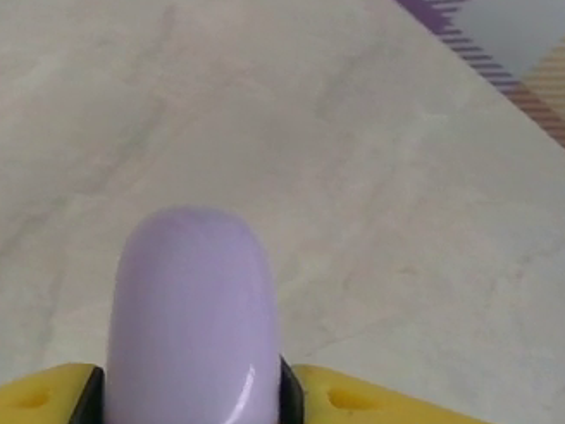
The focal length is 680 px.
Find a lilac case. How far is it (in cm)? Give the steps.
Pixel: (192, 333)
Edges: (105, 381), (279, 381)
Size in pixels = 279 - 105 = 174 px
True size ~ 1.9 cm
Distance = focal length * true size / size in pixels = 680 * 1.9 / 174 = 7.4 cm
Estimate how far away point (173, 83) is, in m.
0.42
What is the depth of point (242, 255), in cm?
8.2
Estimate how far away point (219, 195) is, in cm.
37.8
